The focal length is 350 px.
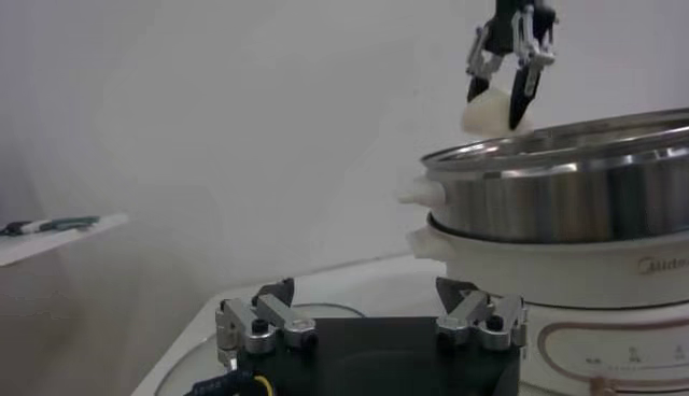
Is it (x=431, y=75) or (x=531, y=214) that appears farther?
(x=431, y=75)

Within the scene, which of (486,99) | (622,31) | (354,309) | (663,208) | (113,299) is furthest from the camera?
(113,299)

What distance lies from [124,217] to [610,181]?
718mm

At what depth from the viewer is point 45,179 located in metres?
0.70

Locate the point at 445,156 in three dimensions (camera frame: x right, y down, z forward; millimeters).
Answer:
(129, -59, 468)

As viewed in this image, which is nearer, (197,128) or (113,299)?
(197,128)

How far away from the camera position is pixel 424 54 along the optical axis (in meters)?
0.69

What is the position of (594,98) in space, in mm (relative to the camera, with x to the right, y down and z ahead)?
(498, -207, 706)

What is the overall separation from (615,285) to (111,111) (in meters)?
0.82

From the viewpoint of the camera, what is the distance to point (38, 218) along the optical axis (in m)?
0.72

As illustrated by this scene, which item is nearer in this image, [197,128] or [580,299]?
[580,299]

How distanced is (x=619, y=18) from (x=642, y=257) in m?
0.66

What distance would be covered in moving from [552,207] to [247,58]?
1.985 ft

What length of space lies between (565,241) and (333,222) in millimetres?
516

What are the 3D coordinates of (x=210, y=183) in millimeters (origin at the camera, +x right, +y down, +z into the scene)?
(-281, -36, 720)

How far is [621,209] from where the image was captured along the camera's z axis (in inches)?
9.79

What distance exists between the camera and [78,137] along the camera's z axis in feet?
2.27

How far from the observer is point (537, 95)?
2.298 feet

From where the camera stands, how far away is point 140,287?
29.79 inches

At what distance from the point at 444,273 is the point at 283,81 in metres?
0.47

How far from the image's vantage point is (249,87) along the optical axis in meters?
0.69

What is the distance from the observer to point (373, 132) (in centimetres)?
71.2

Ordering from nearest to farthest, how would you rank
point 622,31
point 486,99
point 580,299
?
point 580,299
point 486,99
point 622,31
